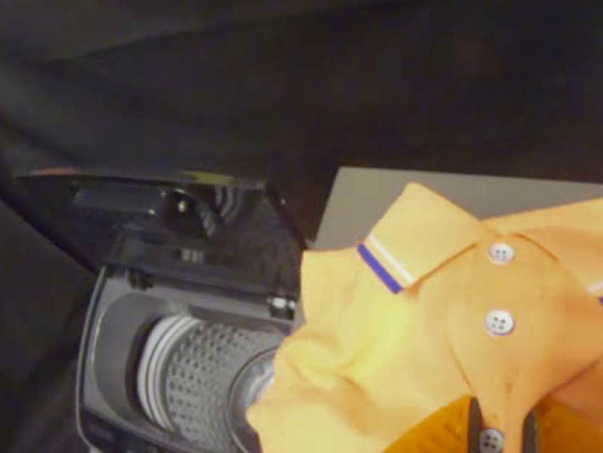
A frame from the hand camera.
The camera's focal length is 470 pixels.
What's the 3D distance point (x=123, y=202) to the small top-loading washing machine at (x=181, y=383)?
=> About 0.333 m apart.
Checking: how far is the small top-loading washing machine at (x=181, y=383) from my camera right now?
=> 0.631 m.
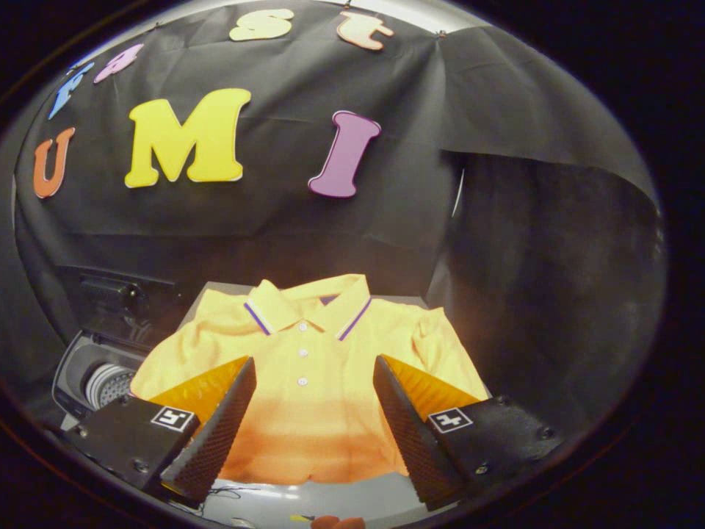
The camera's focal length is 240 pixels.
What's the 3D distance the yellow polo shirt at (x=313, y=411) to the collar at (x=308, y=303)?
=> About 0.156 m apart.
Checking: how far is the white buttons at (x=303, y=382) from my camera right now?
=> 0.169 m.
